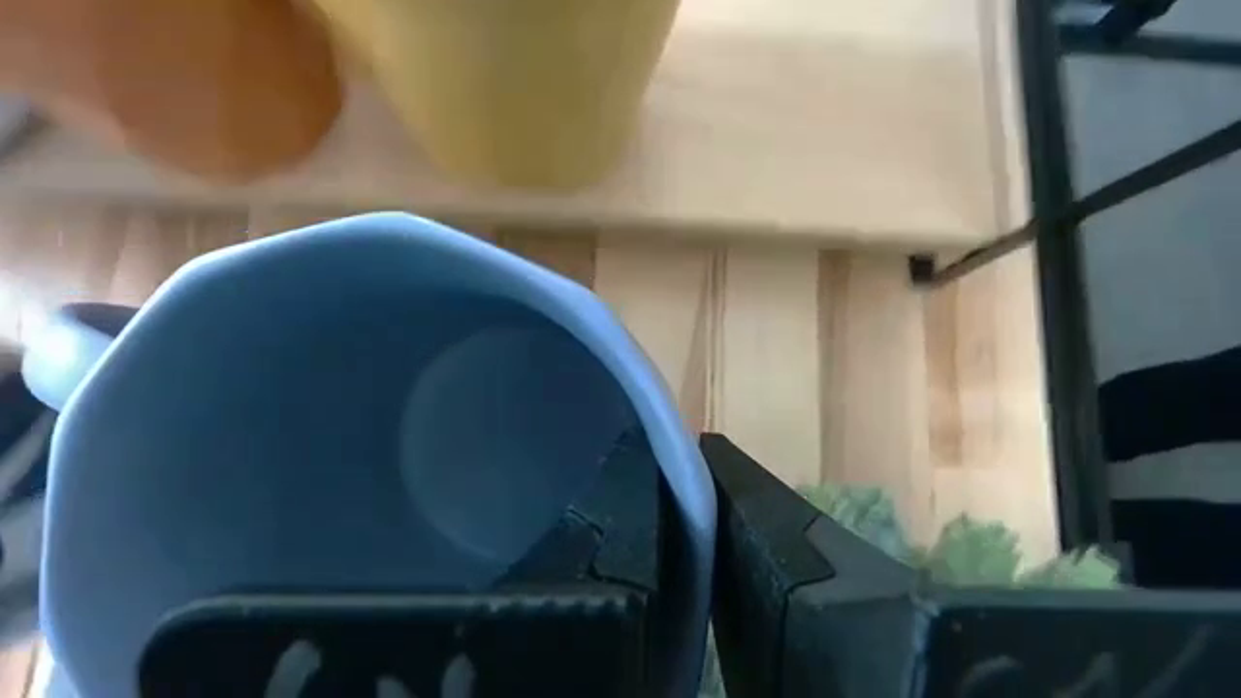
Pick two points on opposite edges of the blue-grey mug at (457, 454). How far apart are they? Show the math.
True size ≈ 8.1 cm
Edge pixels: (51, 456), (701, 454)
Size in the image = √((701 − 51)² + (456 − 454)²) = 650 px
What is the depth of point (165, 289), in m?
0.079
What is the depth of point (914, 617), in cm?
3.9
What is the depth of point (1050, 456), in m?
0.245
